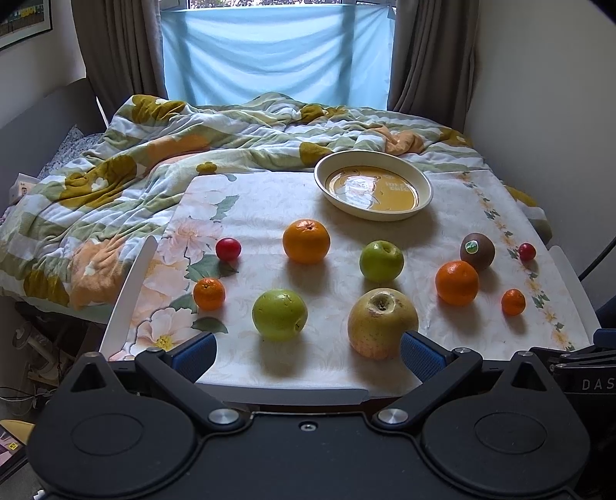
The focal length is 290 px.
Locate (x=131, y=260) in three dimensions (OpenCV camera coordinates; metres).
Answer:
(-0.419, -0.022, 0.587)

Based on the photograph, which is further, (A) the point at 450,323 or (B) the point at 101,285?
(B) the point at 101,285

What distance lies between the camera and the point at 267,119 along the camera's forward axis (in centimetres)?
102.0

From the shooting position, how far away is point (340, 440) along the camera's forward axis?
0.177 feet

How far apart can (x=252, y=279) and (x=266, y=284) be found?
1.8 cm

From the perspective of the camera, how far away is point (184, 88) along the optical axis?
4.203 ft

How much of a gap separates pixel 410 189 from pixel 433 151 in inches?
25.66

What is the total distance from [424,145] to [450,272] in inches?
34.48

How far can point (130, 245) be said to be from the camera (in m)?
0.612

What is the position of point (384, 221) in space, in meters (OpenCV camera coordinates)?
(0.110, -0.070, 0.405)

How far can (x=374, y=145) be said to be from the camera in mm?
853

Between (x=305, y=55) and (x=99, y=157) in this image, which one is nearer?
(x=99, y=157)

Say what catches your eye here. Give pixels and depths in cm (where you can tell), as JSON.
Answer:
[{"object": "pale blue window sheet", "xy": [277, 50]}, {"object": "floral cloth", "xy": [270, 200], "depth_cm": 43.3}]

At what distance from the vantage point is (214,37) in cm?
108.1

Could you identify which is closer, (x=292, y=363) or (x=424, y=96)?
(x=292, y=363)

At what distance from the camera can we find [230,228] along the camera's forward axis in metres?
0.390

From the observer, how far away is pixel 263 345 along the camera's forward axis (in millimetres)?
278

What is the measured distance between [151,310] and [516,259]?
1.699 feet
